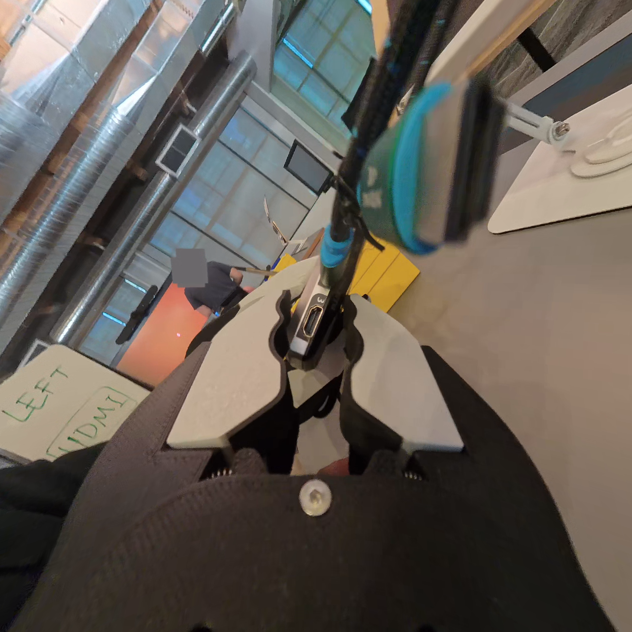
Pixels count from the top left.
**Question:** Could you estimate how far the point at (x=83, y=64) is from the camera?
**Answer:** Estimated at 2.02 m.

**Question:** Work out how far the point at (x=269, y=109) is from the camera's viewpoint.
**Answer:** It's roughly 4.58 m from the lens.

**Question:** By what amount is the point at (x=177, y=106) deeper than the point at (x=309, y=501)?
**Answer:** 3.75 m.

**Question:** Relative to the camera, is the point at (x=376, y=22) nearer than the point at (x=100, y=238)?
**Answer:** yes

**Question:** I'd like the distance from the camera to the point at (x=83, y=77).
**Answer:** Maybe 2.07 m.

